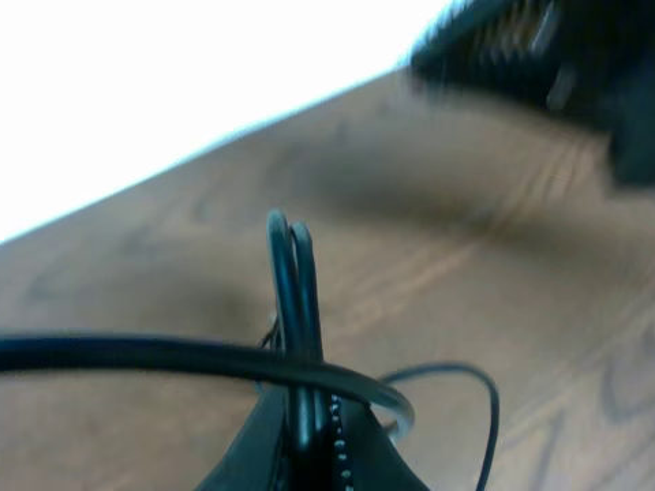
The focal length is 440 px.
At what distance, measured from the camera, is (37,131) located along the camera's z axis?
473 millimetres

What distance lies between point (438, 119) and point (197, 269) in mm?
433

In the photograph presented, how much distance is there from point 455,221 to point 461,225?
0.40 inches

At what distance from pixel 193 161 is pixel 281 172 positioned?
128mm

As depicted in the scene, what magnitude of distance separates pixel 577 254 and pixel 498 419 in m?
0.245

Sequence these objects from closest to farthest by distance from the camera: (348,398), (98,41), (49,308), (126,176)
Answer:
(348,398), (98,41), (49,308), (126,176)

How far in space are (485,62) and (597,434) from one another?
16.53 inches

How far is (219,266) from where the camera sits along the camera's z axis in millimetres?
524

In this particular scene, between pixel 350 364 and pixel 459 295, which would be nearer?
pixel 350 364

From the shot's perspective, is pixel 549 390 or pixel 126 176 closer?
pixel 549 390

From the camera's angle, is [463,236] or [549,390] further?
[463,236]

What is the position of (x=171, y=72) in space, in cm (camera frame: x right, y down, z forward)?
(-18.7, -20.6, 52.3)

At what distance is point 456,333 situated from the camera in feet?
1.604

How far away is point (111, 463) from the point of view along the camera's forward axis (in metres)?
0.397

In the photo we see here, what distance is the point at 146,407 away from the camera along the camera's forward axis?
42.7cm

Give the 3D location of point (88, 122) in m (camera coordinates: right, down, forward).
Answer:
(-0.277, -0.143, 0.500)

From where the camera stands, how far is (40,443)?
1.323ft

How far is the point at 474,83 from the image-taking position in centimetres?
17.4

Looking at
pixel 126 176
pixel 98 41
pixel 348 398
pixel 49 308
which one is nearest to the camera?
pixel 348 398

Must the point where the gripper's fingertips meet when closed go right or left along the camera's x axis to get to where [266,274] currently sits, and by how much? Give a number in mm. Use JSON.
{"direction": "left", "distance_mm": 68}

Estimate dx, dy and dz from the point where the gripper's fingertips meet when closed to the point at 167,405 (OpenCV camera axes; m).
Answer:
(-0.154, 0.124, 0.334)

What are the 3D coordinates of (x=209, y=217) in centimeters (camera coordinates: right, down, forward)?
(-15.2, -3.6, 56.6)

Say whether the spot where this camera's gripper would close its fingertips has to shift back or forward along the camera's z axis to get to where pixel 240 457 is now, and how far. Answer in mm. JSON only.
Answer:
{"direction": "back", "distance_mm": 34}

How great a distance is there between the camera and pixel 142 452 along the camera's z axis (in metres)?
0.404

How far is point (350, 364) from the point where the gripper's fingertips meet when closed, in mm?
380

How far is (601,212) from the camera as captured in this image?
0.599 metres

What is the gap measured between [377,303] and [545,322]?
18.8 centimetres
